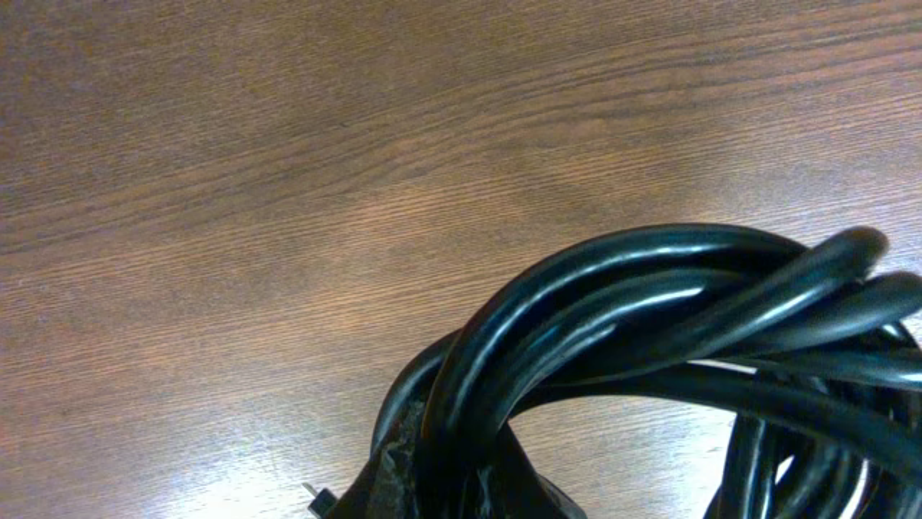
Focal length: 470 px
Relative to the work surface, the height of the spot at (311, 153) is 0 cm.
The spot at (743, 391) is 18 cm above the work surface.
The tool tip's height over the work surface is 17 cm.
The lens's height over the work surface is 26 cm.
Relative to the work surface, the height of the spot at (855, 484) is 17 cm.
